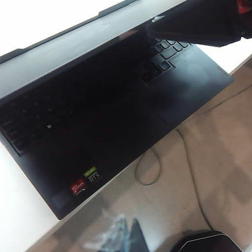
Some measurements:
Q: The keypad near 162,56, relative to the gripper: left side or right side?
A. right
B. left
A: A
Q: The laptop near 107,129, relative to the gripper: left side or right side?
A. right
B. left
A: B
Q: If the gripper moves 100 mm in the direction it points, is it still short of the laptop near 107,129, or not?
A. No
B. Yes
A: B
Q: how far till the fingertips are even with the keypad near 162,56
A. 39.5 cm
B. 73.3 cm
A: A
